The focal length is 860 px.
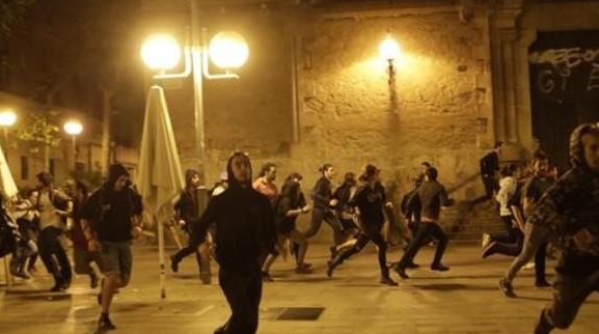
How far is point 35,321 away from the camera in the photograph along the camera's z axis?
9929 mm

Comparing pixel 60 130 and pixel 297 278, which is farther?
pixel 60 130

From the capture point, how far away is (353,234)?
48.9 feet

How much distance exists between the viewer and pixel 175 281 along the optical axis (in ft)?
43.4

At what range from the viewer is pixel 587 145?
5.48 metres

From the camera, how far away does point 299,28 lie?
1908 cm

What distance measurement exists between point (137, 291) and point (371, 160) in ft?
26.5

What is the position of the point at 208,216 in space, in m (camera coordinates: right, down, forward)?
(-0.72, 0.39, 6.90)

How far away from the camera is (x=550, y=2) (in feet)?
62.9

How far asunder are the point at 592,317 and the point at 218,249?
4146 mm

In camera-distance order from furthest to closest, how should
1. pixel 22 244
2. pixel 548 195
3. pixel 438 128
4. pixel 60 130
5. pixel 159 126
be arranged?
pixel 60 130
pixel 438 128
pixel 22 244
pixel 159 126
pixel 548 195

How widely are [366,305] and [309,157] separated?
9.21 metres

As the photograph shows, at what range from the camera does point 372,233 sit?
11755 millimetres

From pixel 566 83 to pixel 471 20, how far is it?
2816 mm

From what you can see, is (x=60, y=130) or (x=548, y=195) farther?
(x=60, y=130)

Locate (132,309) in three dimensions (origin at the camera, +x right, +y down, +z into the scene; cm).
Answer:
(-200, 172, 1040)

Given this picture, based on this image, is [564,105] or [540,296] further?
[564,105]

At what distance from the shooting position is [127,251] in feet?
30.2

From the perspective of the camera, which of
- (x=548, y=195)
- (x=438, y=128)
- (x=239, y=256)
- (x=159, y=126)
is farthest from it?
(x=438, y=128)

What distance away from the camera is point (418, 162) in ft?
61.5

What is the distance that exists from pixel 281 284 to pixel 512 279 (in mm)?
3425

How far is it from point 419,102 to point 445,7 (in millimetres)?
2117

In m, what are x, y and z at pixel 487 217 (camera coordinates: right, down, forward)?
(4.09, 1.10, 18.58)
